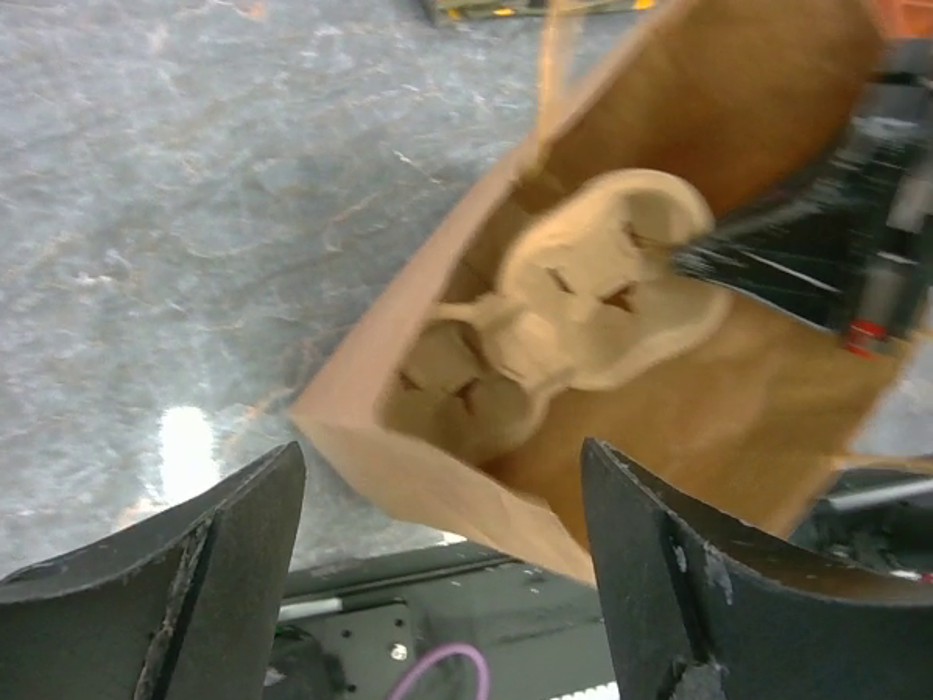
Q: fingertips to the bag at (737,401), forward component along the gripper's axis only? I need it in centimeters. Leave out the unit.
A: 10.2
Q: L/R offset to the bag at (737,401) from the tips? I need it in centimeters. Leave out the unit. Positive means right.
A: 14.7
